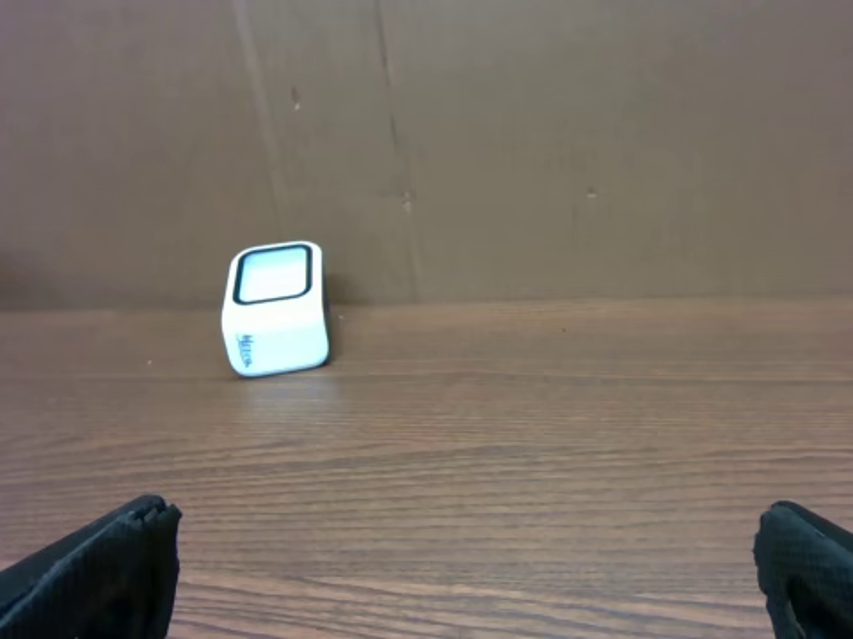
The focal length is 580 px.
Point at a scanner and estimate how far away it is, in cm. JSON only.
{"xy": [276, 309], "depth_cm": 51.6}
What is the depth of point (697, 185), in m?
0.56
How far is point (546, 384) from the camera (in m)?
0.48
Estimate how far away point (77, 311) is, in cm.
72.1
